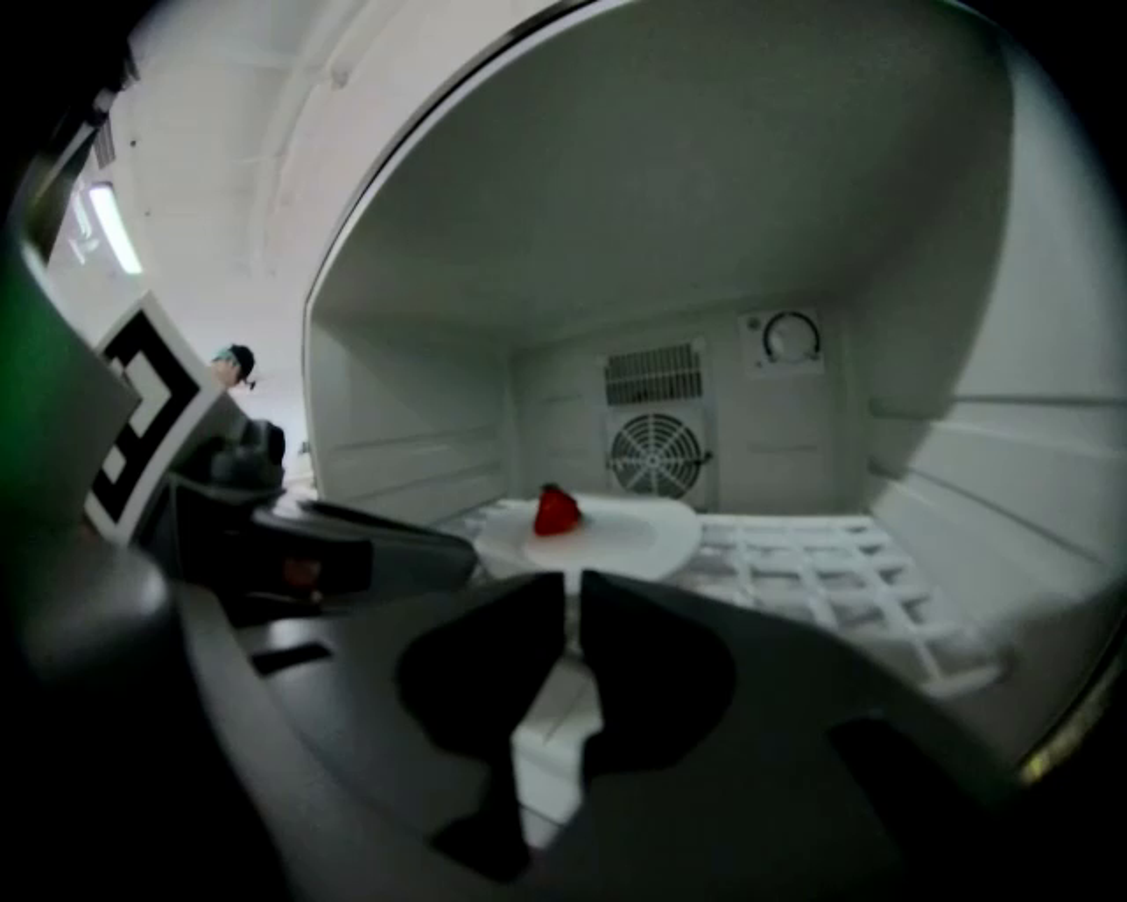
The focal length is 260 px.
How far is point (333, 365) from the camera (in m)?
0.152
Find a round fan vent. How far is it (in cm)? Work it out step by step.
Pixel: (655, 451)
Opposite edges: (612, 449), (703, 460)
Size in pixels = √((703 - 612)² + (460 - 449)²) = 92 px
Actual size ≈ 7.9 cm
Depth = focal length × actual size / size in pixels = 260 × 7.9 / 92 = 22.3 cm
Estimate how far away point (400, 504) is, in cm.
19.8
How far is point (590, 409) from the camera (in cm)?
25.7
